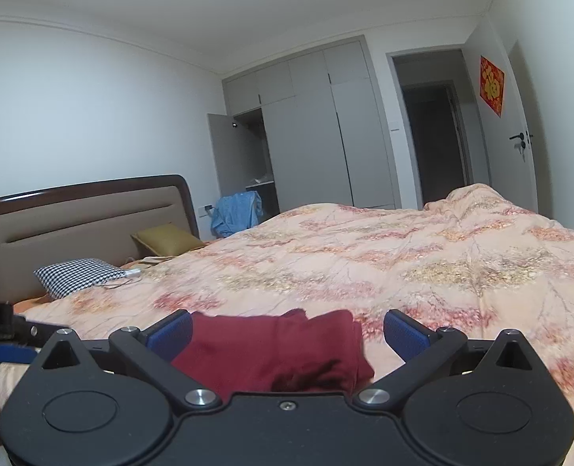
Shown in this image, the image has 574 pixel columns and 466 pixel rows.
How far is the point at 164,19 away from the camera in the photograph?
6.720 feet

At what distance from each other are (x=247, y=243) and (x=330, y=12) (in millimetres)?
2658

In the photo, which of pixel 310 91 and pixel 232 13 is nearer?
pixel 232 13

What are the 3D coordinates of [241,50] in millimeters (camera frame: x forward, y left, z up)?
(3031, 542, 2187)

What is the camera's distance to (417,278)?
566 mm

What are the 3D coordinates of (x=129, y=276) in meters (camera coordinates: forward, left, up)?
(0.978, 0.582, -0.157)

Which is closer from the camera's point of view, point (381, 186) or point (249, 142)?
point (381, 186)

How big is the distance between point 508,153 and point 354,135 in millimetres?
1530

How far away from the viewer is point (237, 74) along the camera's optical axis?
3.19 metres

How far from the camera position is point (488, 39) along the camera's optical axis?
62.90 inches

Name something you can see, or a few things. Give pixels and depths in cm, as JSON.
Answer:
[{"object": "black-and-white checked pillow", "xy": [74, 277], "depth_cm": 106.5}, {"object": "dark doorway", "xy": [435, 142], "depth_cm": 390.0}, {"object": "grey wardrobe", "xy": [316, 125], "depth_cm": 295.9}, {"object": "olive cushion", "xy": [165, 239], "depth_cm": 182.7}]

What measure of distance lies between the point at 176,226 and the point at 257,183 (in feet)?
5.17

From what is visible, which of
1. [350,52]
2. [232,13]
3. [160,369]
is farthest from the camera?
[350,52]

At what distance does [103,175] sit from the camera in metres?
1.88

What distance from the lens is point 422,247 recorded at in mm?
770

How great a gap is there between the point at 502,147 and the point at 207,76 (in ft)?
10.50

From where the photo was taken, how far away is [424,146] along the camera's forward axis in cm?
395.0

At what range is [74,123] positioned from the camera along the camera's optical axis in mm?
1635
